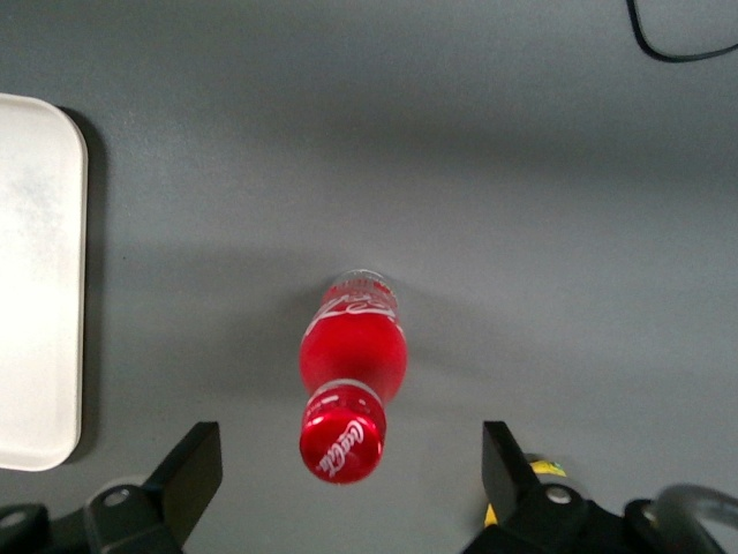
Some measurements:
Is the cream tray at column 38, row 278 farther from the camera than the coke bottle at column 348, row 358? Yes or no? yes
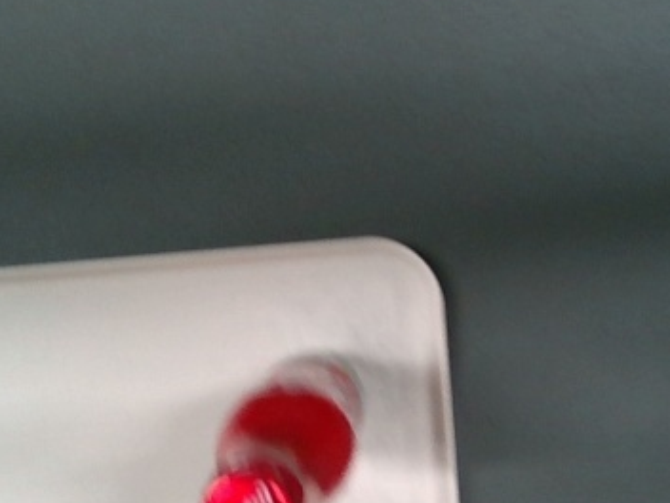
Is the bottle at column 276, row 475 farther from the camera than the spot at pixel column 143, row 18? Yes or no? no
